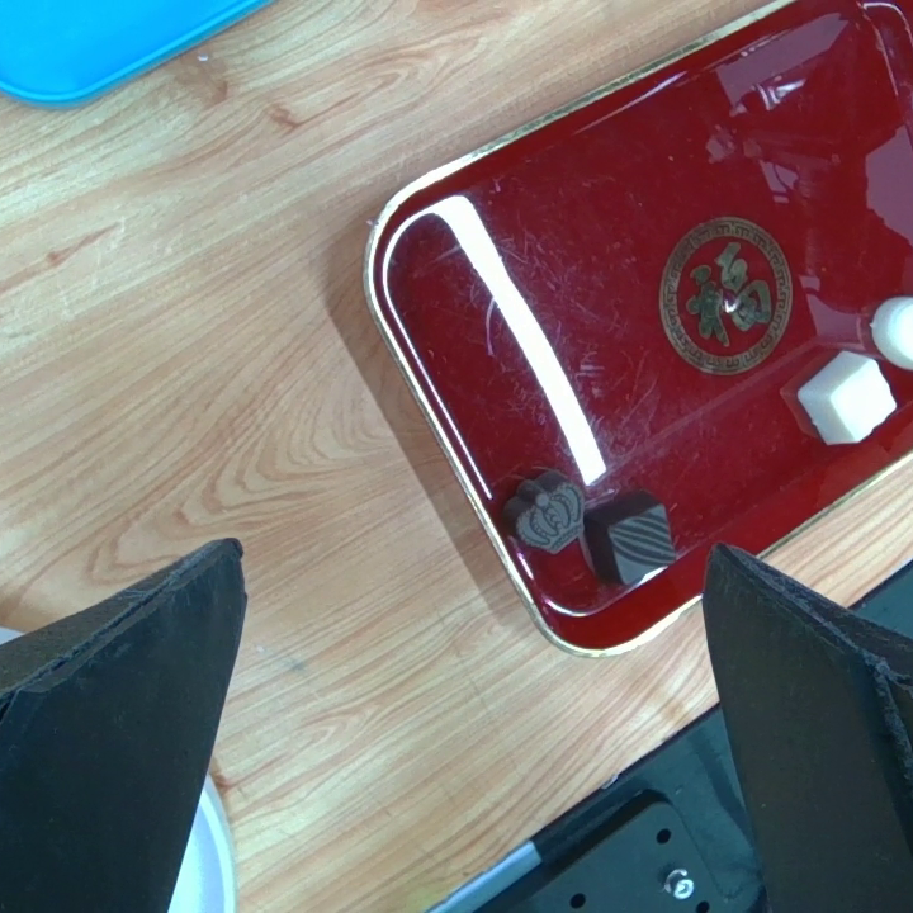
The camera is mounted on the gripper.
(1) How far does the dark cube at (627, 538) lie from the point of view of this shot, in inches?
Solution: 10.9 in
(2) Advance the TCP 4 in along its approach direction: would it remain short of the red tray at (569, 247)? (yes/no)
Solution: yes
(3) Where is the red tray at (569, 247) left-right relative to the gripper fingers, and how far, in inches?
Solution: right: 1.2 in
(4) Is the dark cube at (627, 538) on the gripper's right or left side?
Solution: right
(5) Please report the left/right offset of the white cube at (847, 398) from the gripper. Answer in inches.
Solution: right: 5.3 in
(6) Along the gripper's pointing direction, how far is the fingertip plane from the white cube at (847, 398), in inches?
Solution: 5.1 in
